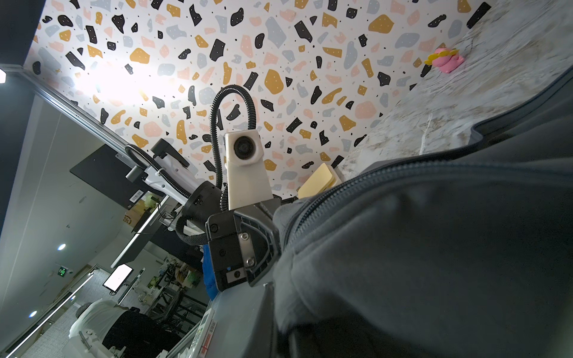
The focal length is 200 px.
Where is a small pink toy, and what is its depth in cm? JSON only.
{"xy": [444, 58], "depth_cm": 41.8}
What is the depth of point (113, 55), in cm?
61.2
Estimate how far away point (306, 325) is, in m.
0.07
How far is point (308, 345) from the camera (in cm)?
5.9
